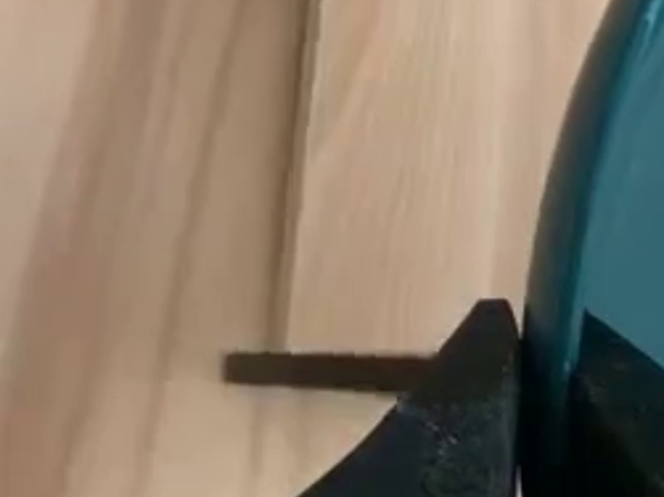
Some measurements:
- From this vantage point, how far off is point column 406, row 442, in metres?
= 0.070
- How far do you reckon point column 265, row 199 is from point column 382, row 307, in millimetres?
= 67
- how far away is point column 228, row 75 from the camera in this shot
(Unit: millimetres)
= 342
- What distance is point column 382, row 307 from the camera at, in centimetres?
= 31.5
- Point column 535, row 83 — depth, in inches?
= 14.3
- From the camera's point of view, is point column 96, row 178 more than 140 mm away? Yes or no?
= yes
